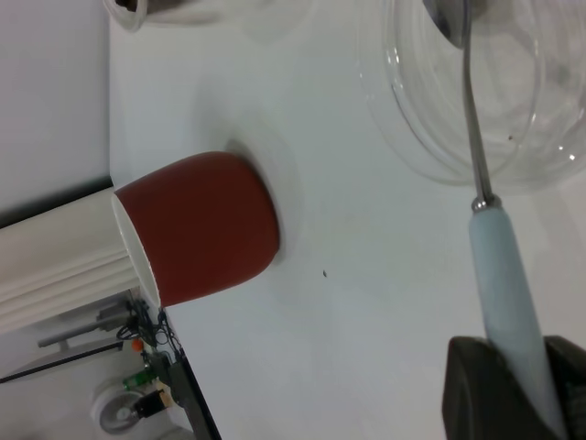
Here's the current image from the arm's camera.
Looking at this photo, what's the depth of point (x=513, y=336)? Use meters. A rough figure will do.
about 0.12 m
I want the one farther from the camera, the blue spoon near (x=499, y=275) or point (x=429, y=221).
point (x=429, y=221)
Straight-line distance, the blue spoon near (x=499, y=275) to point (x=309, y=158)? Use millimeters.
about 189 mm
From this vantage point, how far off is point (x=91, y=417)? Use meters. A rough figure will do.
about 2.71 m
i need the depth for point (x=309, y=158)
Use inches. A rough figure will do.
about 12 in
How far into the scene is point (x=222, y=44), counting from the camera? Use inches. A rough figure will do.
about 14 in
